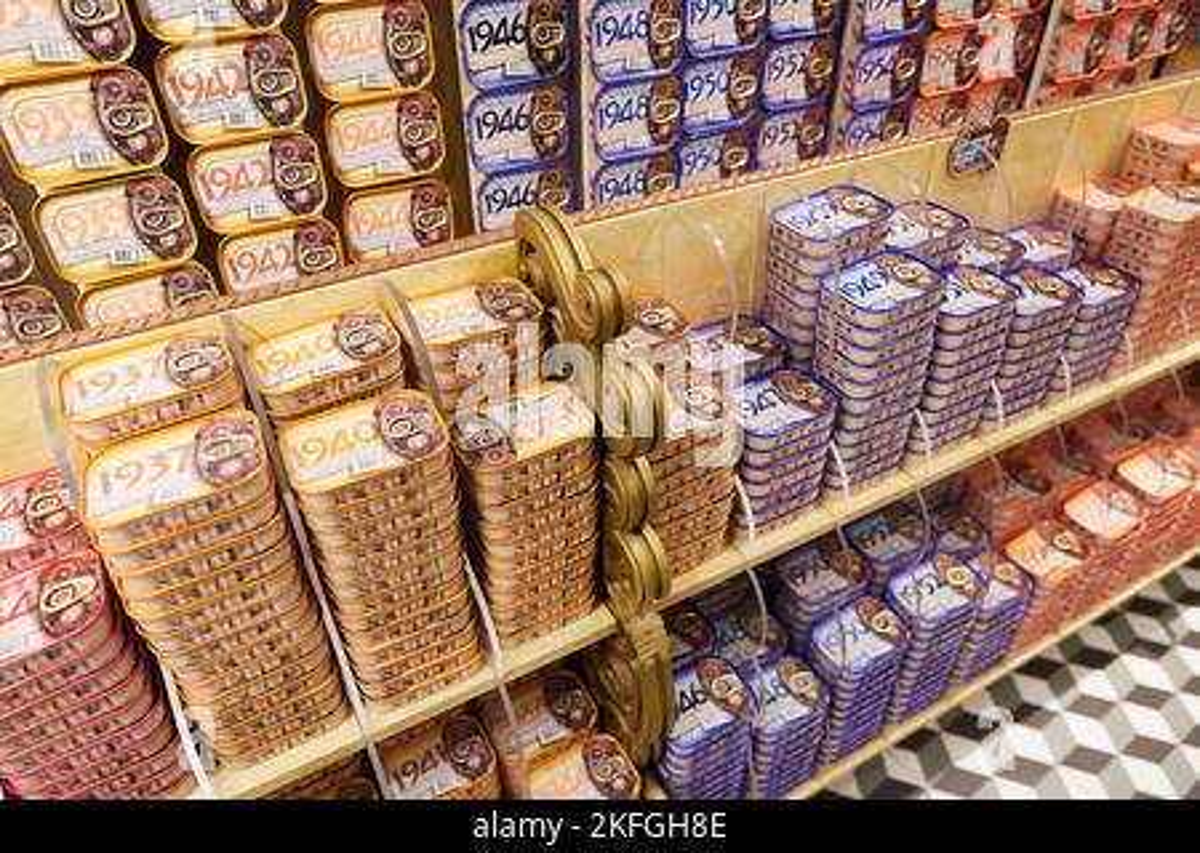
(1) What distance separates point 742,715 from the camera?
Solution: 102 centimeters
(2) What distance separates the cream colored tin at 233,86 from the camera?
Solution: 73 centimeters
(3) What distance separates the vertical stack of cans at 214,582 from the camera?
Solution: 65 centimeters
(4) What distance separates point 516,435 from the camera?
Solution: 73 centimeters
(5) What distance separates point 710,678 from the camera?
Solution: 105 centimeters
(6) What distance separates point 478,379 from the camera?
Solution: 75 centimeters
